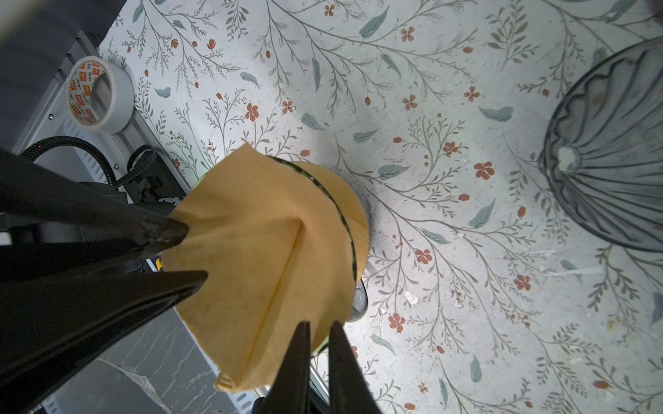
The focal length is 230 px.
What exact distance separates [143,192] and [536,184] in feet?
1.483

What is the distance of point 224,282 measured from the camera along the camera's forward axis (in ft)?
0.421

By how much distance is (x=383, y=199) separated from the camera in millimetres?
247

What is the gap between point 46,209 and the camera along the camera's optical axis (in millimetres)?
70

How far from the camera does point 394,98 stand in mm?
238

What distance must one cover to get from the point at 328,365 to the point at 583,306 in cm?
26.8

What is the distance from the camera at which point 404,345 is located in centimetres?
25.0

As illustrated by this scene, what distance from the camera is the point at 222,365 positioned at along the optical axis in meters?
0.106

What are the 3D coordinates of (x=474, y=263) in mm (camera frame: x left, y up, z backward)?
(-152, -57, -228)

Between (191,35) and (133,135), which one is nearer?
(191,35)

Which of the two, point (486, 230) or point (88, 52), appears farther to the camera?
point (88, 52)

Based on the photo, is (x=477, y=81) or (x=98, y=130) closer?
(x=477, y=81)

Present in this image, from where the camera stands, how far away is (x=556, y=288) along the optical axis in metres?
0.212

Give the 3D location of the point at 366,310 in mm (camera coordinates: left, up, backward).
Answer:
(-52, -114, -259)

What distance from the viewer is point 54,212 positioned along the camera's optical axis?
0.072 m

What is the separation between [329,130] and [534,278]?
239 millimetres

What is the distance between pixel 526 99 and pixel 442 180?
0.095m
